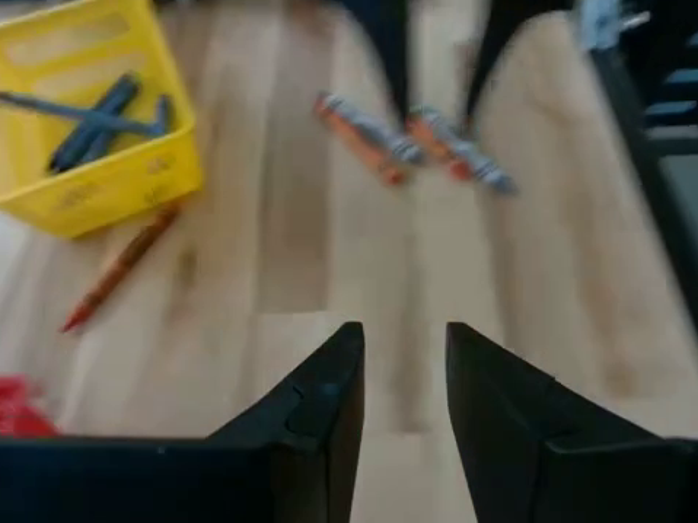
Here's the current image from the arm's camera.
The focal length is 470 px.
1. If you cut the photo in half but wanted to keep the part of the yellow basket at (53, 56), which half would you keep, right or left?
left
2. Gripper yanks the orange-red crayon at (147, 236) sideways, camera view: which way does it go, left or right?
right
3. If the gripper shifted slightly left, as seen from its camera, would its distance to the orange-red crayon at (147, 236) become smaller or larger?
smaller
